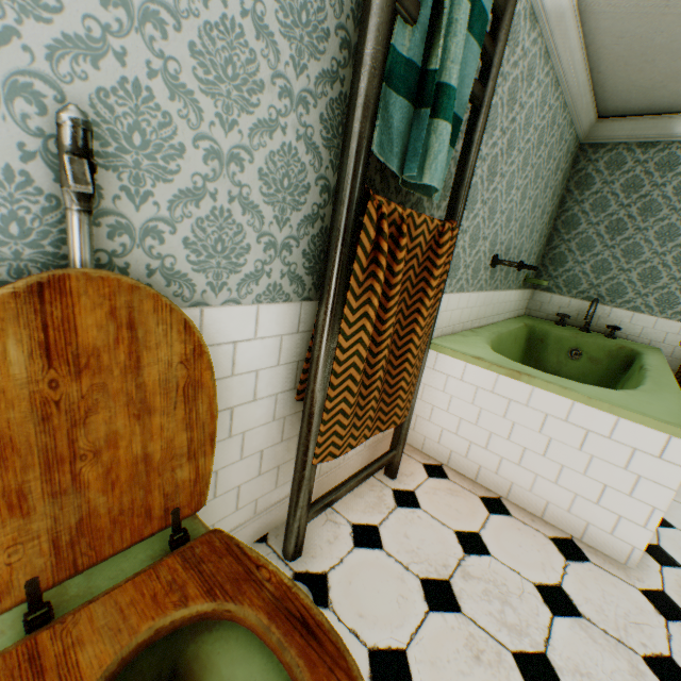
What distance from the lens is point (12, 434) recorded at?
26.4 inches

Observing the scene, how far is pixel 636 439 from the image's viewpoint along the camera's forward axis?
1768mm

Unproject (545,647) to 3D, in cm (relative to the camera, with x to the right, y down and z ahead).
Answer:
(83, 125, 139)

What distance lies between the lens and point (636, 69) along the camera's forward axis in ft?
9.55

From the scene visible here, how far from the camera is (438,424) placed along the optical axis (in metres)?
2.48

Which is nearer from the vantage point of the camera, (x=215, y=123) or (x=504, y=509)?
(x=215, y=123)

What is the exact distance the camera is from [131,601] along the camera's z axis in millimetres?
791

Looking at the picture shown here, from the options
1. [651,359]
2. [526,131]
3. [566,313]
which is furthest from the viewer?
[566,313]

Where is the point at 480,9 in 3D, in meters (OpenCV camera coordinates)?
(0.55, -1.30, 1.34)

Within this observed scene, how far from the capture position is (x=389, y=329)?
1499 millimetres

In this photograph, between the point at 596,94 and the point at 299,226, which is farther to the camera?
the point at 596,94

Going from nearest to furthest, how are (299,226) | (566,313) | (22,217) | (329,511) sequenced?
(22,217)
(299,226)
(329,511)
(566,313)

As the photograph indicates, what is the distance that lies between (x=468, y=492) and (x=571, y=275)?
3.47 m

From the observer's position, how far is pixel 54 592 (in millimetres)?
837

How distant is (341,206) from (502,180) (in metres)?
2.11

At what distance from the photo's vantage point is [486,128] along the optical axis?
2152mm

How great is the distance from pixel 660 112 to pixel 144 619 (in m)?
5.55

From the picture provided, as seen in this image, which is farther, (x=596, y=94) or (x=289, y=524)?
(x=596, y=94)

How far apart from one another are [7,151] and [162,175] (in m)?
0.29

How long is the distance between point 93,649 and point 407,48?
5.95ft

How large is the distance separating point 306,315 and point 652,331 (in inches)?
175

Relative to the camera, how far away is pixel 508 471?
2.20m

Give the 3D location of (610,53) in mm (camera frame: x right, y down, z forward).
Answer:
(2192, -2331, 2768)
